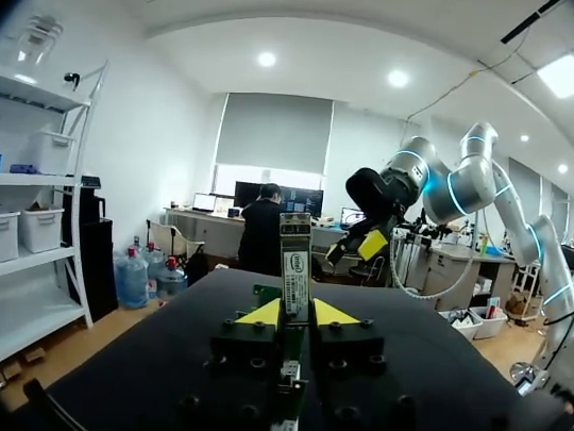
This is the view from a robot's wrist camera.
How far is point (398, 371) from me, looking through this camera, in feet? 0.9
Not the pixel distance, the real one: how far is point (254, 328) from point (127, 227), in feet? 7.9
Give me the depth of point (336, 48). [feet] 5.8
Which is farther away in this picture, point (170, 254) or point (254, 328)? point (170, 254)
